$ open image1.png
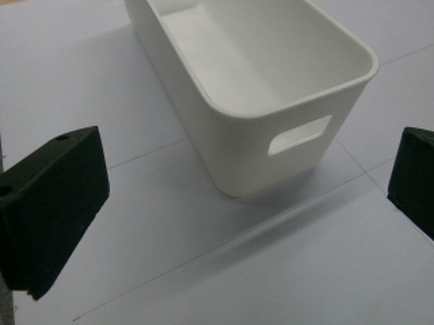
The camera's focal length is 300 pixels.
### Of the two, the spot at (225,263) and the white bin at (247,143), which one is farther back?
spot at (225,263)

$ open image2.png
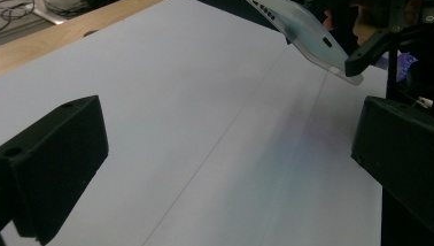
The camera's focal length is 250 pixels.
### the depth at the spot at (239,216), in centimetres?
25.1

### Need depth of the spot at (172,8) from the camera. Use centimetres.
55.2

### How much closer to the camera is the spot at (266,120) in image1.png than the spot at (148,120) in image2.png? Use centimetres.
18.3

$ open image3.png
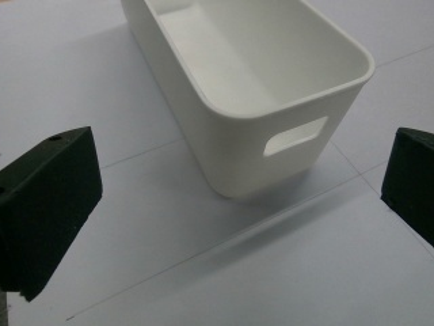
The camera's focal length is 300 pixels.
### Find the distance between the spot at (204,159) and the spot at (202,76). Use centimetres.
12.2

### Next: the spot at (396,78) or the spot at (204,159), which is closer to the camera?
spot at (204,159)

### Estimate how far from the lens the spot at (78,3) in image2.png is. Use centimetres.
178.8

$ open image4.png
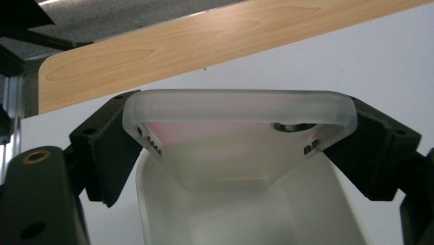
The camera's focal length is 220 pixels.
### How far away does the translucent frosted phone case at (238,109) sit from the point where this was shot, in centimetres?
7.6

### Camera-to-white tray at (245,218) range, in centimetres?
18.4

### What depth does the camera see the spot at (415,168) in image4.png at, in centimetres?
7.0

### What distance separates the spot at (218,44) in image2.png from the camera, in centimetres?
47.6

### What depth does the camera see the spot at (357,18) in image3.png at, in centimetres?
34.5

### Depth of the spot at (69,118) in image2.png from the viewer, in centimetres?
6.9

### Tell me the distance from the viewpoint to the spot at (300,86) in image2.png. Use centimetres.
42.7

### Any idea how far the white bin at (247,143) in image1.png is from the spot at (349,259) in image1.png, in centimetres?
10.9

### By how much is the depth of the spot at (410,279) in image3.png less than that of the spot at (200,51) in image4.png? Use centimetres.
9.5

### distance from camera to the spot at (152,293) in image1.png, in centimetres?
18.0

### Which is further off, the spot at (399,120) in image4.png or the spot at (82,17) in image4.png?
spot at (82,17) in image4.png

